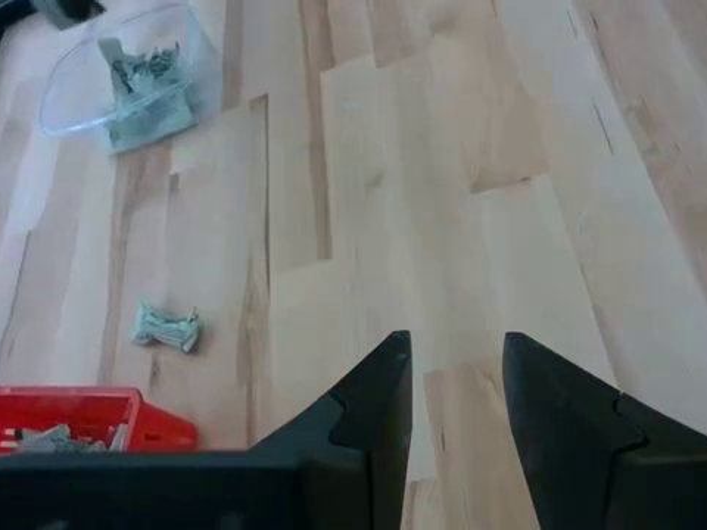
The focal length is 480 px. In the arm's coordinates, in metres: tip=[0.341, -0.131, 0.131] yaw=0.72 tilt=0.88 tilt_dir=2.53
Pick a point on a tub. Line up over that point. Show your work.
Tub: at (125, 81)
Going straight down, the gripper lands at: (513, 436)
Offset right in the picture: about -0.277 m
Offset up in the picture: about 0.279 m
Picture right, in the arm's axes = (cos(yaw), sin(yaw)) = (cos(0.72), sin(0.72)) = (0.752, 0.659)
Picture up, in the arm's axes = (-sin(yaw), cos(yaw)) = (-0.659, 0.752)
Move = offset right * picture right + offset up * picture up = -0.277 * (0.752, 0.659) + 0.279 * (-0.659, 0.752) = (-0.392, 0.027) m
Target = tip + move = (0.341, -0.131) + (-0.392, 0.027) = (-0.051, -0.104) m
Distance to move = sqrt((-0.392)^2 + 0.027^2) = 0.393 m
Lined up before the move (within 0.02 m)? 0.393 >= 0.02, so no
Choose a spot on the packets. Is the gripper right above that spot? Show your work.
Packets: at (165, 327)
Going straight down, the gripper lands at: (513, 436)
Offset right in the picture: about -0.203 m
Offset up in the picture: about 0.072 m
Picture right, in the arm's axes = (cos(yaw), sin(yaw)) = (cos(0.72), sin(0.72)) = (0.752, 0.659)
Picture up, in the arm's axes = (-sin(yaw), cos(yaw)) = (-0.659, 0.752)
Move = offset right * picture right + offset up * picture up = -0.203 * (0.752, 0.659) + 0.072 * (-0.659, 0.752) = (-0.200, -0.080) m
Target = tip + move = (0.341, -0.131) + (-0.200, -0.080) = (0.141, -0.211) m
Distance to move = sqrt((-0.200)^2 + (-0.080)^2) = 0.215 m
Lined up (within 0.02 m)? 0.215 >= 0.02, so no
